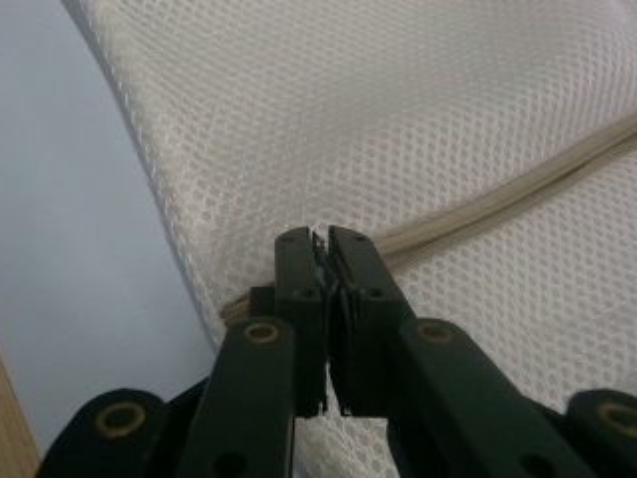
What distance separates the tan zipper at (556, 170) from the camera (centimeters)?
15.2
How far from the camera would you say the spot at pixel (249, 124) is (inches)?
4.9
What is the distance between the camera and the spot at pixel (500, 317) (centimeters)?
10.9
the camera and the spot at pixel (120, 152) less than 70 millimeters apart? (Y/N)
N
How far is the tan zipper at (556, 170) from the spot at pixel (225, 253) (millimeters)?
117
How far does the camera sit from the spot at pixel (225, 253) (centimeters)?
10.1
